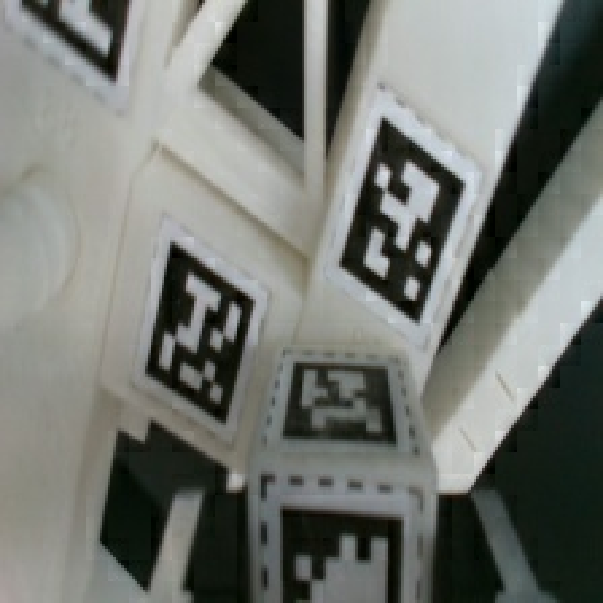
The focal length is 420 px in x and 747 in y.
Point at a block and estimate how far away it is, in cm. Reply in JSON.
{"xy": [343, 483], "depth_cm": 6.5}
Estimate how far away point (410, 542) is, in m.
0.067
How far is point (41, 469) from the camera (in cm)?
10.6
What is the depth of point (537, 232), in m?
0.175
